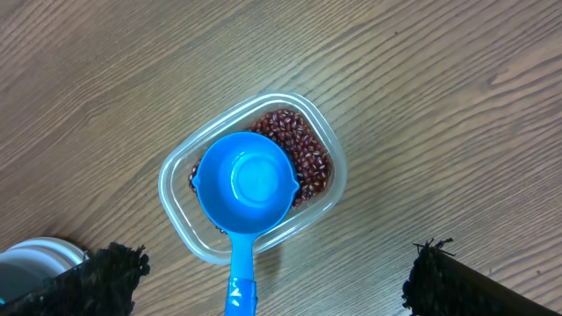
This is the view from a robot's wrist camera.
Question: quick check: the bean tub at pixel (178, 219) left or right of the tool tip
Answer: left

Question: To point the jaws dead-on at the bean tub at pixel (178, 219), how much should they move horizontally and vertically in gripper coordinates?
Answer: 9.0 cm left / 8.5 cm down

